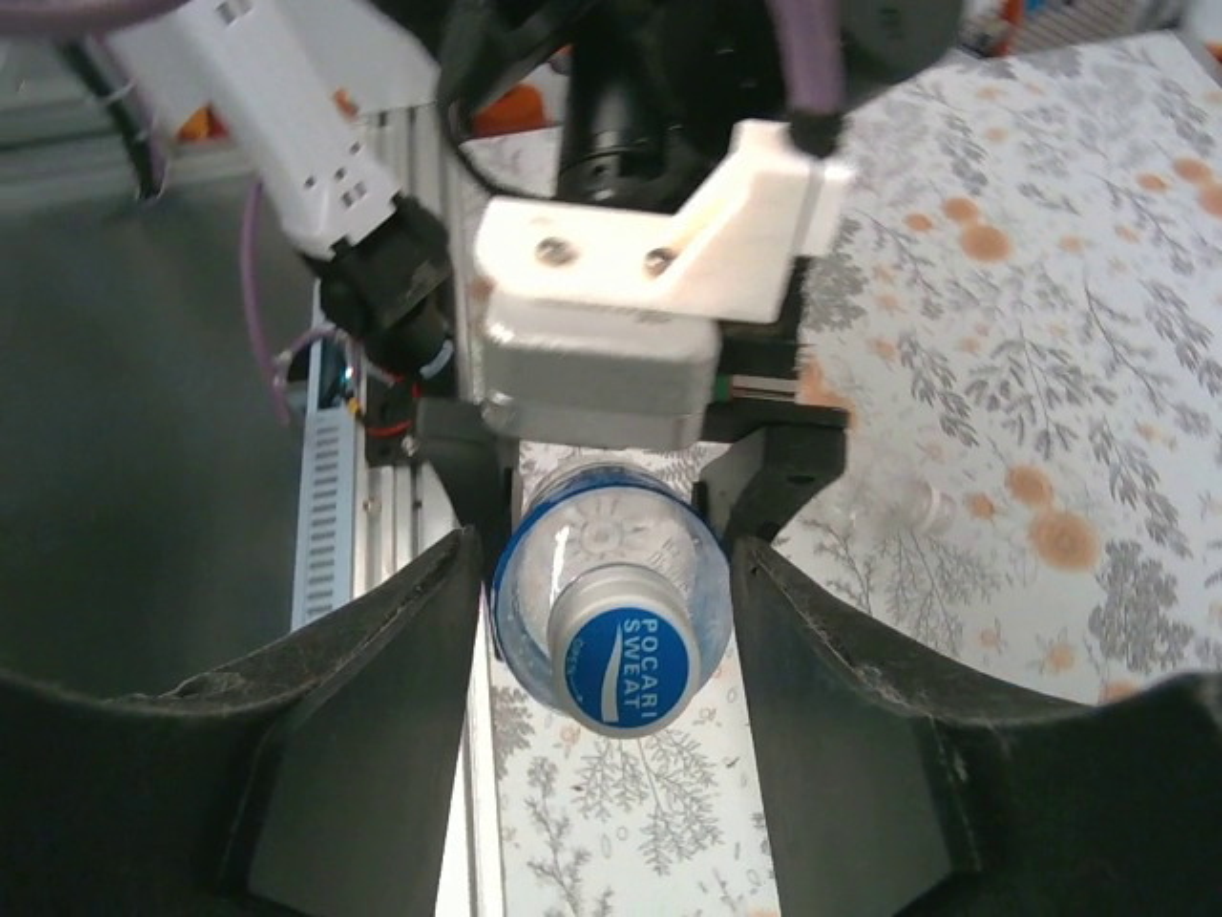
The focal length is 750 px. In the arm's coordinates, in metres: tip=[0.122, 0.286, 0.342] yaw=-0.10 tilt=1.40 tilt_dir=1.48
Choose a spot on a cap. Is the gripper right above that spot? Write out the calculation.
Cap: at (621, 640)
Going straight down, the gripper lands at: (609, 571)
Offset right in the image ≈ 0.003 m
Offset up in the image ≈ -0.017 m
Image right, in the arm's axes = (cos(yaw), sin(yaw)) = (cos(-0.10), sin(-0.10)) = (0.995, -0.100)
Image up, in the arm's axes = (-sin(yaw), cos(yaw)) = (0.100, 0.995)
Move = offset right × image right + offset up × image up = 0.003 × (0.995, -0.100) + (-0.017) × (0.100, 0.995) = (0.001, -0.017) m
New position = tip + move = (0.122, 0.286) + (0.001, -0.017) = (0.123, 0.269) m
Distance to move = √(0.001² + (-0.017)²) = 0.017 m
Lined up (within 0.02 m)? 0.017 < 0.02, so yes
